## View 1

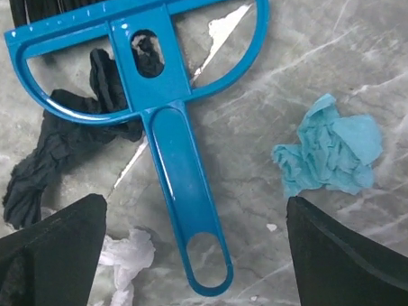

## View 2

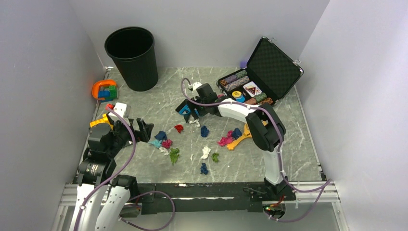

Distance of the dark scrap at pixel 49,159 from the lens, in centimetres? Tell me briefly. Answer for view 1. 16.5 cm, roughly.
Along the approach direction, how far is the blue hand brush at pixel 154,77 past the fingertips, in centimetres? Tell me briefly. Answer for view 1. 4.4 cm forward.
